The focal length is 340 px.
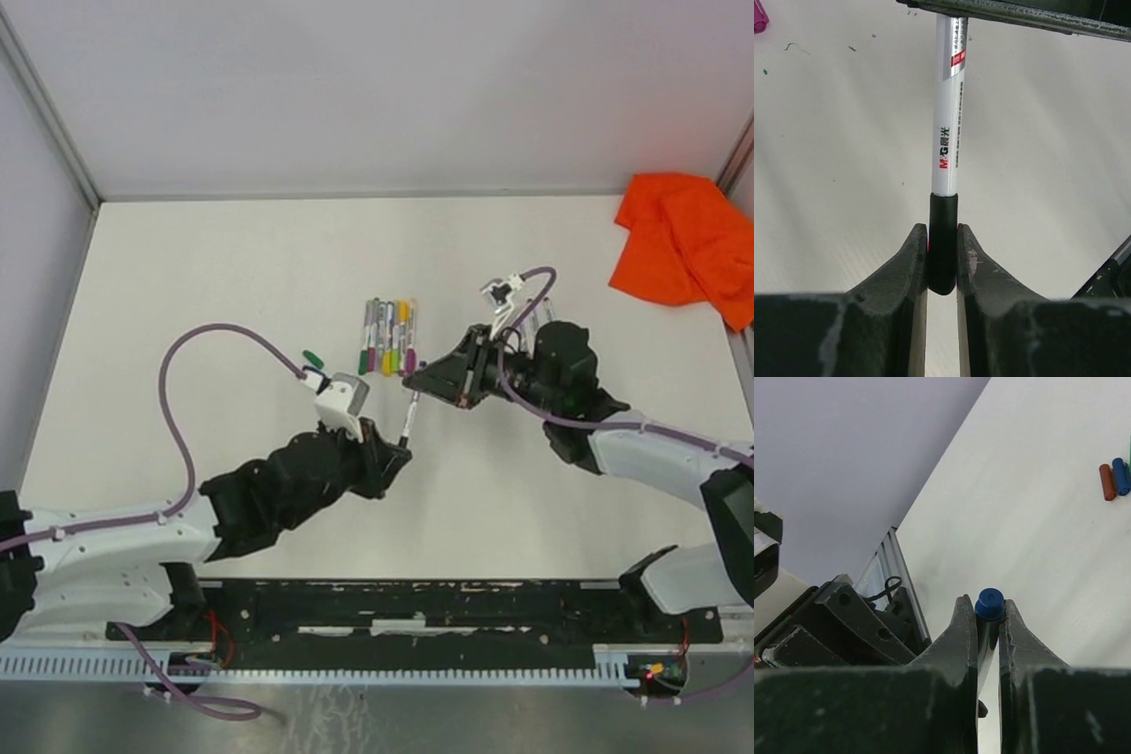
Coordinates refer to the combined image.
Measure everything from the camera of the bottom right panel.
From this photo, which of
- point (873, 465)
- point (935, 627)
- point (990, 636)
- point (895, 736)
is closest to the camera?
point (895, 736)

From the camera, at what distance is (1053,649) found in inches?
12.38

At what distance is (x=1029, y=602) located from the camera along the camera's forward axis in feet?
1.188

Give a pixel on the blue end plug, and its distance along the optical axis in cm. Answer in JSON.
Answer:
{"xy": [989, 603], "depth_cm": 12.3}

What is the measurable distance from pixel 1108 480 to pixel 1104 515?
0.115 ft

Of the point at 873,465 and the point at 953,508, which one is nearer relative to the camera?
the point at 953,508

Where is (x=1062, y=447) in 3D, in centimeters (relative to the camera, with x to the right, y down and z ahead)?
(14.8, -14.5, 40.0)

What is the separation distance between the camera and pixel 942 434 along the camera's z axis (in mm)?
721

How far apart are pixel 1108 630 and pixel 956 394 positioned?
58.4 cm

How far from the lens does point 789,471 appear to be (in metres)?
0.698

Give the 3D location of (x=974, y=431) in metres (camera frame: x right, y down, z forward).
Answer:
(0.060, -0.247, 0.622)

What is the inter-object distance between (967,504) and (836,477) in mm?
317

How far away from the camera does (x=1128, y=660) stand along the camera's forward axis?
249mm

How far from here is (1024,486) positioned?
1.437ft

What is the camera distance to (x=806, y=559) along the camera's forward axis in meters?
0.807

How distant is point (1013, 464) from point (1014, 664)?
0.442 meters

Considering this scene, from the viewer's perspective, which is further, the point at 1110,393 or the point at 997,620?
the point at 1110,393

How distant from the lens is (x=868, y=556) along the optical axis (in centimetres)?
84.2
